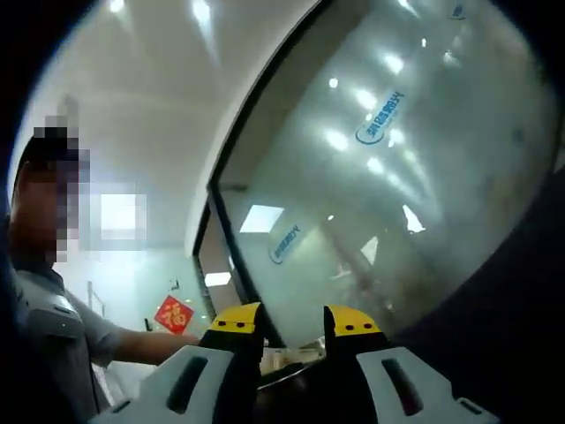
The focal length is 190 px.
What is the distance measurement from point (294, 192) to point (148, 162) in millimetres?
1218

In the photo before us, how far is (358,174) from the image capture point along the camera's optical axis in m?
0.577

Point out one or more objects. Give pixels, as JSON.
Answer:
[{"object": "glass wall", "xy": [380, 177]}]

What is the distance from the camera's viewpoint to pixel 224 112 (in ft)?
3.750

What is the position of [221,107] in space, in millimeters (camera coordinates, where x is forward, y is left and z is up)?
(1098, 500, 777)

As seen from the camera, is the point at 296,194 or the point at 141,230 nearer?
the point at 296,194

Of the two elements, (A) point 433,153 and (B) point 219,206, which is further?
(B) point 219,206

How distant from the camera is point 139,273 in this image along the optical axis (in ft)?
4.736

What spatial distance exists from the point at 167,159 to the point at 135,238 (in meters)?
1.062

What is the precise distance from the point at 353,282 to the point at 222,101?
133.6 centimetres

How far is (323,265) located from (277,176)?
0.468 m

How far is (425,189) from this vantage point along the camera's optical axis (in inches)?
16.37

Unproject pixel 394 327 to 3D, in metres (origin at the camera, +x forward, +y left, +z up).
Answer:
(0.448, -0.323, -0.348)

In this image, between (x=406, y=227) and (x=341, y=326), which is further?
(x=406, y=227)

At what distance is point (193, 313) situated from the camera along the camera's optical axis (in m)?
1.522

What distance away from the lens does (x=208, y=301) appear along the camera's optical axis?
5.570ft

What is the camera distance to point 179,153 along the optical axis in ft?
3.944

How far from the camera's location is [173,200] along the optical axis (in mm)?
1471
